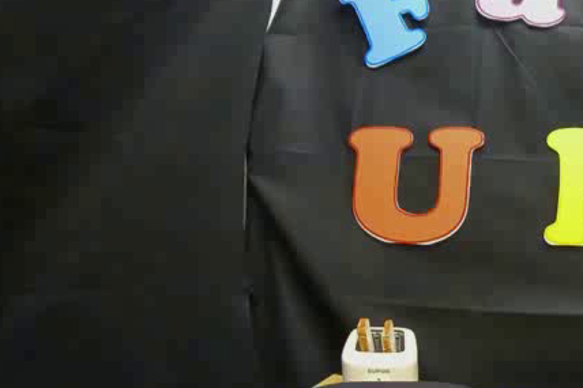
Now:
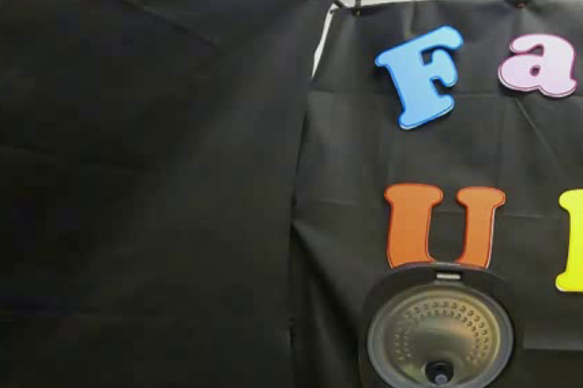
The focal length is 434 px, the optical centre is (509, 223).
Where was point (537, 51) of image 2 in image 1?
out of view
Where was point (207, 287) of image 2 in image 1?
[156, 255]
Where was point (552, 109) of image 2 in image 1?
[537, 41]
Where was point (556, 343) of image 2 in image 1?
[546, 306]
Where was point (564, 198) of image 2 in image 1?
[553, 137]
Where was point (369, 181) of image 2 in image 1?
[333, 127]
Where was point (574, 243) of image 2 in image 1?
[564, 189]
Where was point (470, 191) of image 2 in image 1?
[444, 132]
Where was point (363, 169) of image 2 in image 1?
[325, 114]
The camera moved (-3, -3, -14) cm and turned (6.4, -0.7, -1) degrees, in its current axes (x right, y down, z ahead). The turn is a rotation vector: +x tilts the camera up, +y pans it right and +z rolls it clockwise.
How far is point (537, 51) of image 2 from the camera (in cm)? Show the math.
Match in image 1: out of view, so can't triangulate
Estimated depth ≈ 117.9 cm
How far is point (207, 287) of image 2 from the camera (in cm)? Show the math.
Match in image 1: (156, 255)
Lens distortion: too large to triangulate
Estimated depth ≈ 81.5 cm
